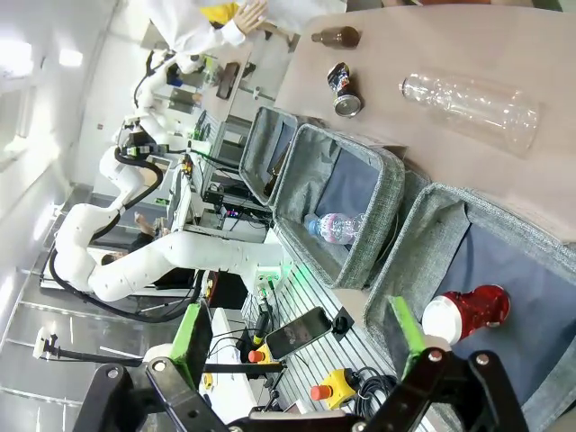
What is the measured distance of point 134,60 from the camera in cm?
443.4

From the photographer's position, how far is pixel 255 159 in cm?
97.0

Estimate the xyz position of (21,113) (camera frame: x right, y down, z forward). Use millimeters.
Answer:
(-2550, -1034, 2222)

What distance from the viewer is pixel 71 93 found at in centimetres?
348.5

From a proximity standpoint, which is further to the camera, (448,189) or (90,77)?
(90,77)

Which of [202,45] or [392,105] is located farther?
[202,45]

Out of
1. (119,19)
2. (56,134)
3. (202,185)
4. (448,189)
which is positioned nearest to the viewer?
(448,189)

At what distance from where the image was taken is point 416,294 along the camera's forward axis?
43.9 cm

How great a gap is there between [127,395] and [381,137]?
582 millimetres

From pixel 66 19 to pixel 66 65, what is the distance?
2.093 ft

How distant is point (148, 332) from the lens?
3.311 meters

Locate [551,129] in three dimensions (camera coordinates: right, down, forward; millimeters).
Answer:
(321, -114, 294)

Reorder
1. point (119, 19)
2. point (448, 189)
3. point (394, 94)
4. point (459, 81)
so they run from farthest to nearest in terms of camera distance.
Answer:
point (119, 19) > point (394, 94) > point (459, 81) > point (448, 189)

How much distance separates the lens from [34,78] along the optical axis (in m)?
2.308

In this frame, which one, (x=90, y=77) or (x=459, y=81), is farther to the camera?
(x=90, y=77)

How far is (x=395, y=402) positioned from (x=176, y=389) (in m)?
0.063

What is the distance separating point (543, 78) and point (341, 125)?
45.2 cm

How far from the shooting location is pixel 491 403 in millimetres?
71

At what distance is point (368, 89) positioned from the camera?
24.74 inches

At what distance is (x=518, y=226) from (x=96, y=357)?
0.772 m

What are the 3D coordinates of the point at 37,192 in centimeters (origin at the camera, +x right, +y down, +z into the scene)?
(-320.5, -38.5, 326.7)

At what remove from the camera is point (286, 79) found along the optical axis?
100.4 centimetres

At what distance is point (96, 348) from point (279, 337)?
9.710 ft
